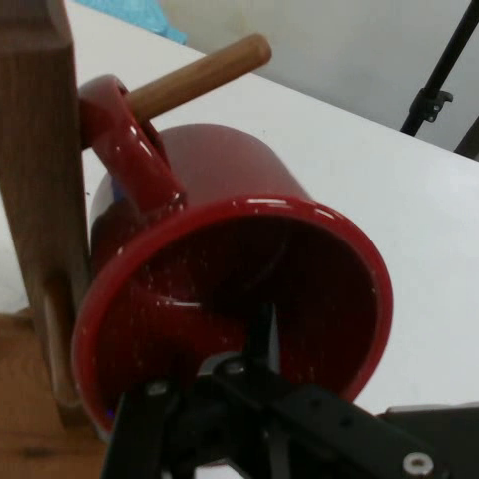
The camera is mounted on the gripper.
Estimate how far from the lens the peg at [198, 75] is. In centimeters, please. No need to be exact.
18
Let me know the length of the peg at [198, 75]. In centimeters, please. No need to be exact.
4
